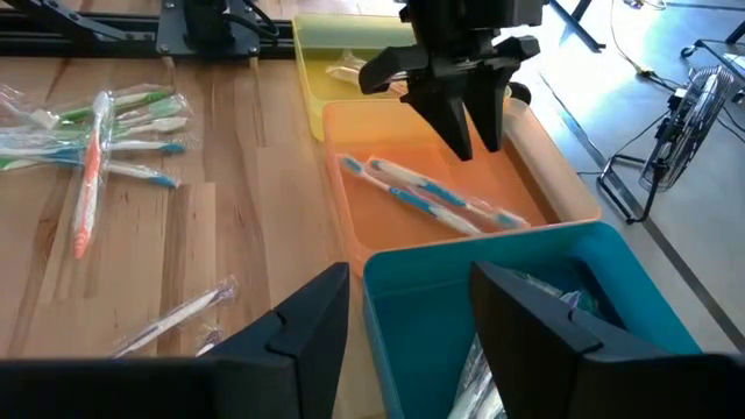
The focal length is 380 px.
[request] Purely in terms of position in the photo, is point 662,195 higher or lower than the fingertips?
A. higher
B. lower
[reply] A. higher
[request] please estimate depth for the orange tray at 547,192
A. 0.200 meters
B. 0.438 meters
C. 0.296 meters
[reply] B. 0.438 meters
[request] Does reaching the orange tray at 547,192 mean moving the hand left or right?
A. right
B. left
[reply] A. right
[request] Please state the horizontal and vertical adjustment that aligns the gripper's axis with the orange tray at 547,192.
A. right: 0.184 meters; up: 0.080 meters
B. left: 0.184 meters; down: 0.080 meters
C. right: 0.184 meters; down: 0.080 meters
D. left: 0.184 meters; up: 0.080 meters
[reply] C. right: 0.184 meters; down: 0.080 meters
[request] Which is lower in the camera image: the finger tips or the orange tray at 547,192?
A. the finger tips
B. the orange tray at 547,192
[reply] A. the finger tips
